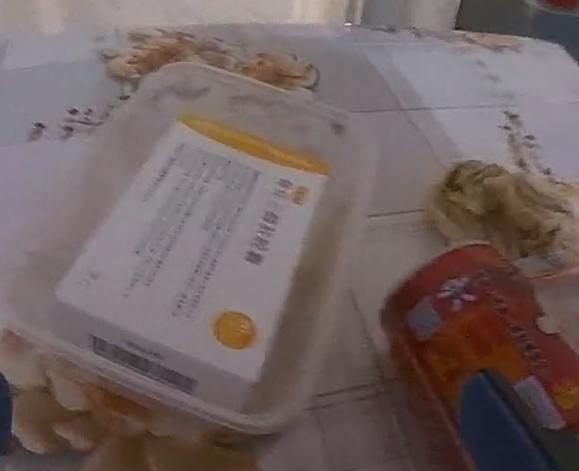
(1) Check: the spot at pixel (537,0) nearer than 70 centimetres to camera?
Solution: No.
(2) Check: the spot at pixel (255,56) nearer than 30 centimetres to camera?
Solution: No.
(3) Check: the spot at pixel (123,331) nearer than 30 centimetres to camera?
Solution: Yes.
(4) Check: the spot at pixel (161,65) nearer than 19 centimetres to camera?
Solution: No.
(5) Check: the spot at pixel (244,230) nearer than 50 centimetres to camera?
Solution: Yes.
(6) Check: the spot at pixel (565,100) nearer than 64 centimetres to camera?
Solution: Yes.
